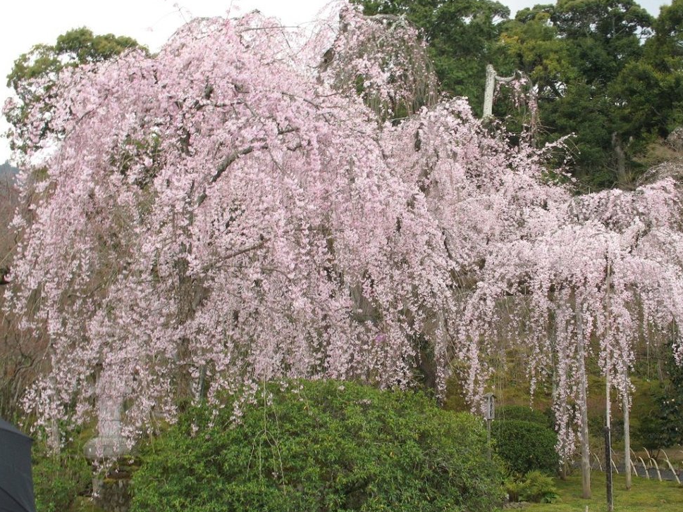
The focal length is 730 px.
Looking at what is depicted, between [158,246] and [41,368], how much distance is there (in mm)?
4125

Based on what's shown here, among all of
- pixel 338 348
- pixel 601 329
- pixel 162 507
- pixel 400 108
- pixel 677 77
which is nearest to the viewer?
pixel 162 507

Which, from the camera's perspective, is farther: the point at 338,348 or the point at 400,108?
the point at 400,108

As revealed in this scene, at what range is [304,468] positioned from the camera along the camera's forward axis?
5.57 metres

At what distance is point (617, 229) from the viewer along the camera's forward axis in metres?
10.9

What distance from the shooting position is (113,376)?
18.3 ft

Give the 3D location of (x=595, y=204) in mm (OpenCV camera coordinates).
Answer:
(3771, -765, 10710)

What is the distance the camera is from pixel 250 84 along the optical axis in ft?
19.4

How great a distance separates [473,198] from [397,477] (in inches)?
179

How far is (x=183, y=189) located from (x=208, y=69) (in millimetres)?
1097

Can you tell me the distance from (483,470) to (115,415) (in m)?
3.56

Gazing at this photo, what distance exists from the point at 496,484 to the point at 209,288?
10.4ft

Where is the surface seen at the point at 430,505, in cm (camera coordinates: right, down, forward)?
(72, 203, 588)

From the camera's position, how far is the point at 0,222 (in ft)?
39.0

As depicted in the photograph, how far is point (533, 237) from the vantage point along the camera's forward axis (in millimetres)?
9370

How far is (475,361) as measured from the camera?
7.97 m

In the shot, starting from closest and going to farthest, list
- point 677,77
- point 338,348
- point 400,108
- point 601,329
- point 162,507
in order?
point 162,507 < point 338,348 < point 601,329 < point 400,108 < point 677,77

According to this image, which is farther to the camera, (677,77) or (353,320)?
(677,77)

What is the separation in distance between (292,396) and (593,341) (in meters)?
9.32

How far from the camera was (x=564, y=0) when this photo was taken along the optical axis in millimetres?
26296

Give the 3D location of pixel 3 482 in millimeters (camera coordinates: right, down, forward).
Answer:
(-2307, 1550, 5031)

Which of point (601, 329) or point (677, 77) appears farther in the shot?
point (677, 77)

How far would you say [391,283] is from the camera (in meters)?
7.44
